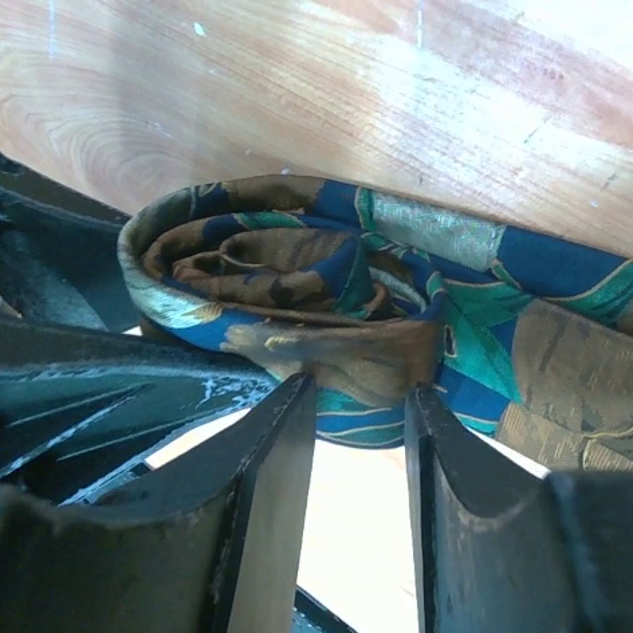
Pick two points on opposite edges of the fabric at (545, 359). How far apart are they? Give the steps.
Actual size ≈ 5.9 cm
Edges: (521, 452), (575, 245)
Apparent size = √((575 − 521)² + (452 − 245)²) = 214 px
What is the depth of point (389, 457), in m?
0.215
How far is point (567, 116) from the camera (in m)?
0.129
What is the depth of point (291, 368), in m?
0.144
